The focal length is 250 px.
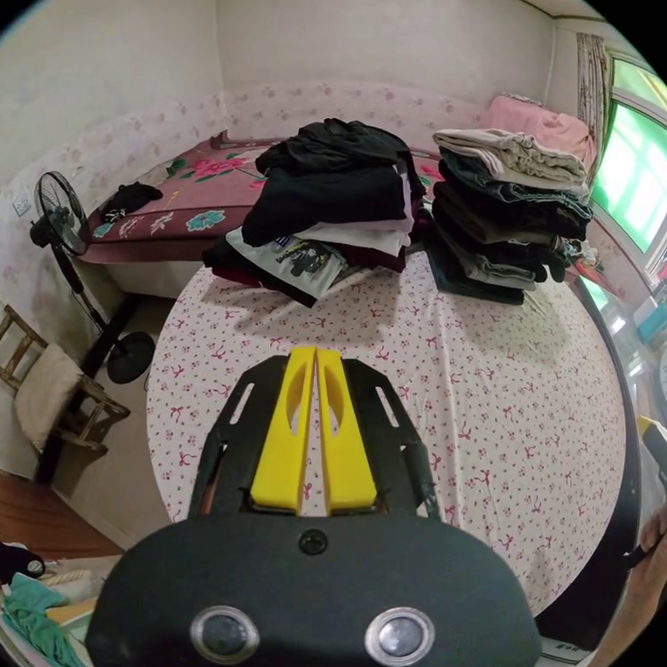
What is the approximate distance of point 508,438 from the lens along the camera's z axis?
356mm

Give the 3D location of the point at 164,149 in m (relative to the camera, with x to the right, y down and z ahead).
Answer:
(-1.237, -1.427, 1.283)

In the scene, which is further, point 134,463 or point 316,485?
point 134,463

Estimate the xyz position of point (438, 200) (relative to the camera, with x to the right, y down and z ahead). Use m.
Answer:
(0.293, -0.368, 0.596)

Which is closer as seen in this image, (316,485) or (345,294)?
(316,485)

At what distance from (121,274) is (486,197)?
1.769 meters

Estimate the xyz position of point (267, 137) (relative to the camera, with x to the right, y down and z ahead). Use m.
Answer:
(-0.600, -1.929, 1.922)

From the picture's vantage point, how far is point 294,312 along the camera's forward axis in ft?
1.653

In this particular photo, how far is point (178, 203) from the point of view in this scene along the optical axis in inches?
40.24

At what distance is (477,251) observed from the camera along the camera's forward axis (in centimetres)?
49.7

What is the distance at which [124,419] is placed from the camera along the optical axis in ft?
3.292

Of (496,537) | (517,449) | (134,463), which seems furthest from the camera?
(134,463)

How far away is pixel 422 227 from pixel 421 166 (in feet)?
4.487

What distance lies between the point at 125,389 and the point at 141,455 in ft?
1.452

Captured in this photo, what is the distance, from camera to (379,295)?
0.546 metres

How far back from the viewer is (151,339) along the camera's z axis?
1.281 meters

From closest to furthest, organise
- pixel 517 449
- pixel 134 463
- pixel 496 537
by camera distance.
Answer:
pixel 496 537 → pixel 517 449 → pixel 134 463

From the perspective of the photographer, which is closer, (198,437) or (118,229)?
(198,437)

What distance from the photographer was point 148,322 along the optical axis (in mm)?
1358

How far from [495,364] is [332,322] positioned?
353 mm

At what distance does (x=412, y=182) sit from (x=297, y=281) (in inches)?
14.02

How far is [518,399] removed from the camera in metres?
0.402

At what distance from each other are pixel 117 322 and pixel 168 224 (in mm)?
921
